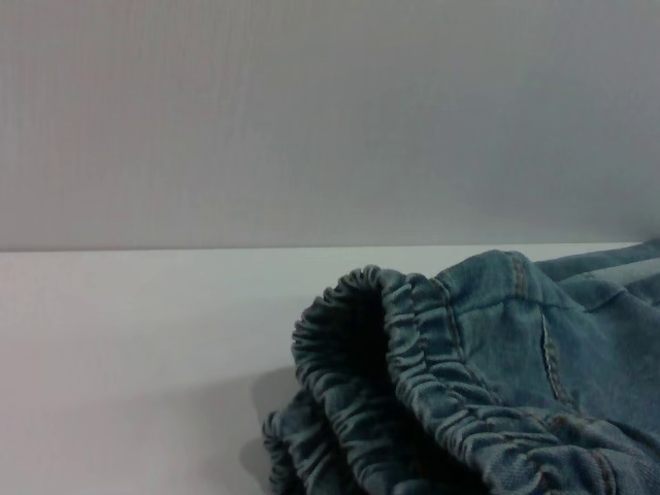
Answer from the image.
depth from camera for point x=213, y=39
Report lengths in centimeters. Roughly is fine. 30 cm
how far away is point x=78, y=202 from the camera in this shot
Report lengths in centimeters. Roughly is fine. 33 cm
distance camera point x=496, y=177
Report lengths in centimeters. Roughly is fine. 44 cm
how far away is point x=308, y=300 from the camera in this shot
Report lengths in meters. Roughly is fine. 0.35 m
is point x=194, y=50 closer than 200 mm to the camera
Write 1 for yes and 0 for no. 0
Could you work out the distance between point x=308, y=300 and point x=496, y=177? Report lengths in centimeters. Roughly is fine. 17 cm
